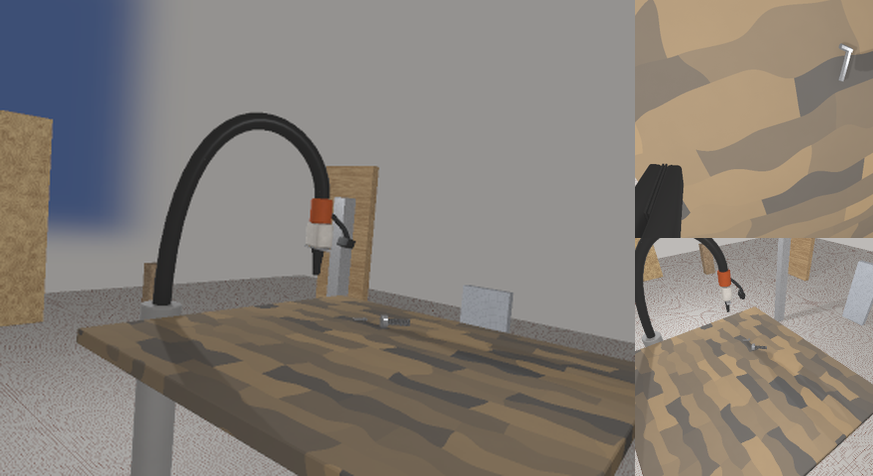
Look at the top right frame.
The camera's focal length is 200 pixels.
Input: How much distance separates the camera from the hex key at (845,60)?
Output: The camera sees the hex key at (845,60) at a depth of 17.2 centimeters.
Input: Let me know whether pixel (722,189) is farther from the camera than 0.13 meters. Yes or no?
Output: yes
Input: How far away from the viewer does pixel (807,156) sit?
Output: In this image, the depth of pixel (807,156) is roughly 21.1 centimeters.
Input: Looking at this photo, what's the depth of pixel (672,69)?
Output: Seen from the camera, pixel (672,69) lies at a depth of 15.1 centimeters.
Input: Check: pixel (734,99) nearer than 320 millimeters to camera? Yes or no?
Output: yes
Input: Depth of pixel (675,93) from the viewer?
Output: Seen from the camera, pixel (675,93) lies at a depth of 16.0 centimeters.
